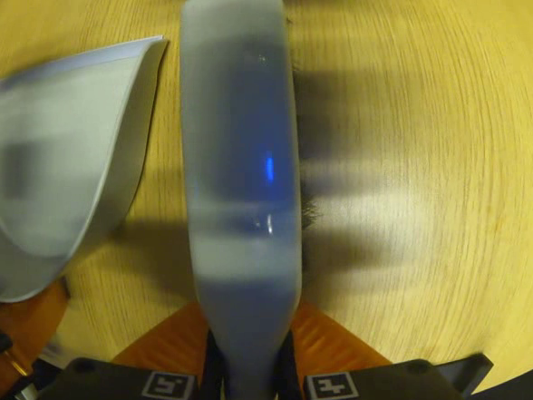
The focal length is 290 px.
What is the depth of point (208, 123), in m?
0.079
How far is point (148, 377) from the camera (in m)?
0.061
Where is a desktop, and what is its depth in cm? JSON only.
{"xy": [462, 80], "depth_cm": 10.7}
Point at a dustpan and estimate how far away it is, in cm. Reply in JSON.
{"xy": [44, 170], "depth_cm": 14.5}
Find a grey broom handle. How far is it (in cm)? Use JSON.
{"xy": [240, 152], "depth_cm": 7.8}
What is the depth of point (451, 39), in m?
0.105
